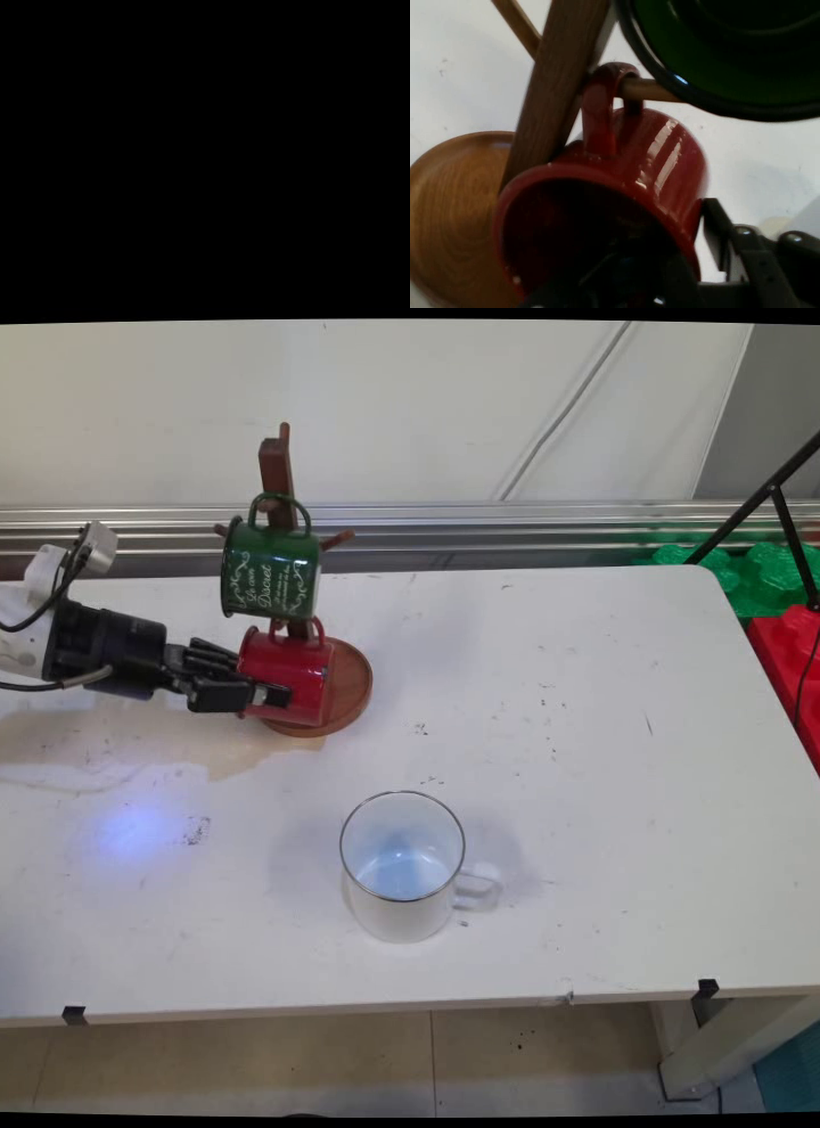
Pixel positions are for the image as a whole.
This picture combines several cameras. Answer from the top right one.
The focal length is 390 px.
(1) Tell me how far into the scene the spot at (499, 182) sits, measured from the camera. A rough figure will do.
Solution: 11in
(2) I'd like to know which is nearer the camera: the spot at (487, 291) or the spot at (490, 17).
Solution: the spot at (487, 291)
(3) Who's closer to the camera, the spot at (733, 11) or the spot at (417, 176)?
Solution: the spot at (733, 11)
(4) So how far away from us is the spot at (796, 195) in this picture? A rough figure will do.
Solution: 17in
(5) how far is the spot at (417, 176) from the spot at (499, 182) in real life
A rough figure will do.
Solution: 2in
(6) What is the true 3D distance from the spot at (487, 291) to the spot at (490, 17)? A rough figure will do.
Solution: 13in
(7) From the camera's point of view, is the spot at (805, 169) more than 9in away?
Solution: yes
